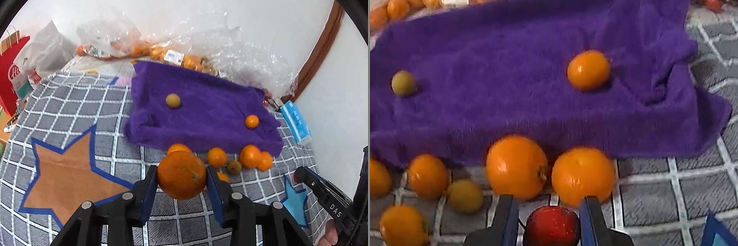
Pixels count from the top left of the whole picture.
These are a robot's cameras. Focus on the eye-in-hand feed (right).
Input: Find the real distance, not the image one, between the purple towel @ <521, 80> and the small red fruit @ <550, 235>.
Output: About 8.4 inches
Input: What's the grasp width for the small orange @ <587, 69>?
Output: About 1.5 inches
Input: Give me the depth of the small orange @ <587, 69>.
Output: About 10.3 inches
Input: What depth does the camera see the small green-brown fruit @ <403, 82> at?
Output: About 12.1 inches
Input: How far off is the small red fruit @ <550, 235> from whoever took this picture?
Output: About 4.2 inches
